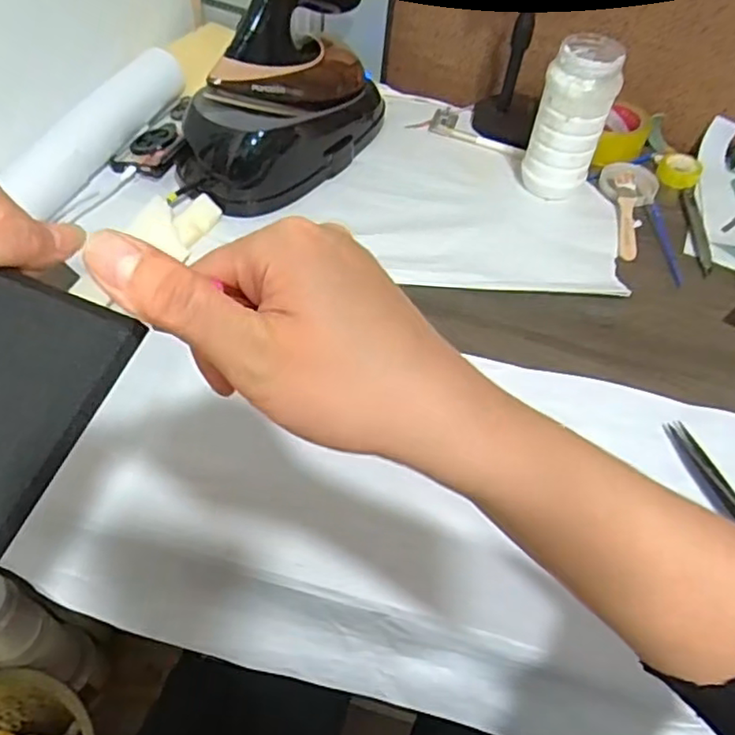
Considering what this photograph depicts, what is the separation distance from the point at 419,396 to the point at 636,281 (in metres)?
0.58

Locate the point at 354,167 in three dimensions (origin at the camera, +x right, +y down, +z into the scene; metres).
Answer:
(-0.016, -0.251, 0.790)

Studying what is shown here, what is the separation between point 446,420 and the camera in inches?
7.92

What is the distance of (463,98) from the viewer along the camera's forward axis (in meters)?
0.93

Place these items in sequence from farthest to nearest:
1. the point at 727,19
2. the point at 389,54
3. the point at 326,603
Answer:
the point at 389,54
the point at 727,19
the point at 326,603

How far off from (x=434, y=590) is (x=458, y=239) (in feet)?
1.31

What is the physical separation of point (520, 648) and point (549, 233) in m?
0.47

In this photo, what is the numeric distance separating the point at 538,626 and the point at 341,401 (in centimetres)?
35.0

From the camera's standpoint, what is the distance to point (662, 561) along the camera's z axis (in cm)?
21.6

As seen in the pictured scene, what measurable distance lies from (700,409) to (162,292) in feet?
1.90

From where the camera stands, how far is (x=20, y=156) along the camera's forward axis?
2.280 ft

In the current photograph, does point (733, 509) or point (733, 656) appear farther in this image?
point (733, 509)

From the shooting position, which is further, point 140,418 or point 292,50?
point 292,50

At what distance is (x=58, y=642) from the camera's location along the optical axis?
92.5 cm

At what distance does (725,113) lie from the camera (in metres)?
0.84

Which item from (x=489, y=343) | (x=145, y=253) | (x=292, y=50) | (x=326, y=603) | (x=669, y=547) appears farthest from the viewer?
(x=292, y=50)

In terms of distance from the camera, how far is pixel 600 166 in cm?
81.2

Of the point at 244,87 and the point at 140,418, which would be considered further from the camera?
the point at 244,87

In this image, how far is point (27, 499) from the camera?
0.20 m

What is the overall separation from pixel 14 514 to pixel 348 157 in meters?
0.68

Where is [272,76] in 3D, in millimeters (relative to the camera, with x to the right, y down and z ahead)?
(-103, -316, 686)

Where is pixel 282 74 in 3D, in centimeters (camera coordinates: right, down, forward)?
(-9.3, -32.2, 69.4)

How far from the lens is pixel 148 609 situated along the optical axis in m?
0.51
